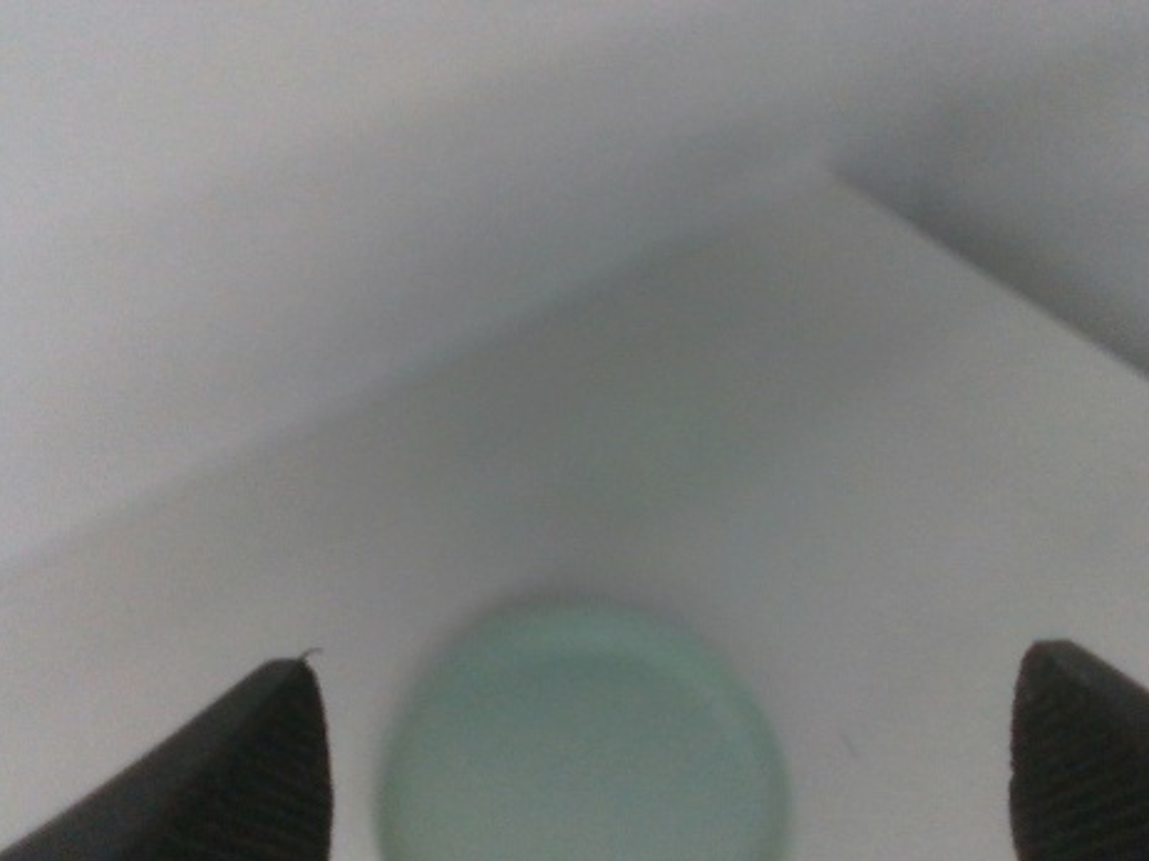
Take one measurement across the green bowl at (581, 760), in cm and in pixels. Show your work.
True span ≈ 19.1 cm
Edges: (388, 746), (777, 746)
Apparent span = 777 - 388 = 389 px
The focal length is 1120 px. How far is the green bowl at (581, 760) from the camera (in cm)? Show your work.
Depth = focal length · true span / apparent span = 1120 · 19.1 / 389 = 55.0 cm
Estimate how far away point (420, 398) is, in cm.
72.3
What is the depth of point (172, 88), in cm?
50.7
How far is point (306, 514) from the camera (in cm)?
65.3
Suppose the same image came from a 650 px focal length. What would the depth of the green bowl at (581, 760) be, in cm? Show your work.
Depth = focal length · true span / apparent span = 650 · 19.1 / 389 = 31.9 cm
